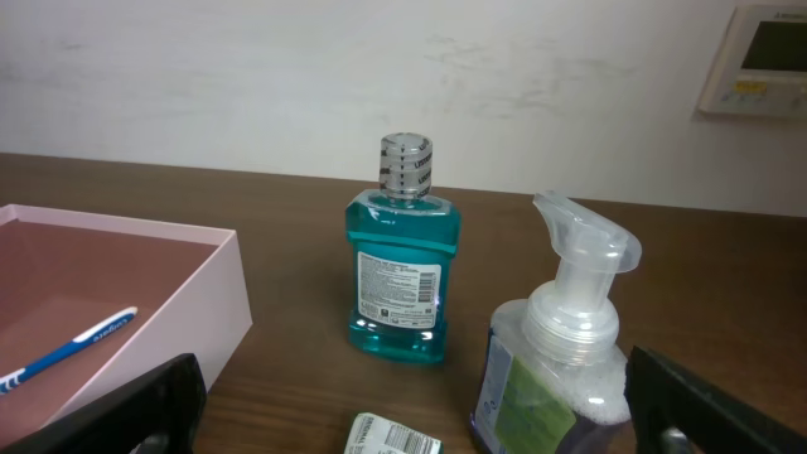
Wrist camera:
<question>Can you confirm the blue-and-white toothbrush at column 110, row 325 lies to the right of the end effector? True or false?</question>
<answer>False</answer>
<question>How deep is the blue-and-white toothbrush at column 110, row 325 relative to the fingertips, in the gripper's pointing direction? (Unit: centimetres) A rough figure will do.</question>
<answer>19</answer>
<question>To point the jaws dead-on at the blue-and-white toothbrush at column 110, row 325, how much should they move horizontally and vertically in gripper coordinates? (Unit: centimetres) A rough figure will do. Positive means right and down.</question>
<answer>(-24, 14)</answer>
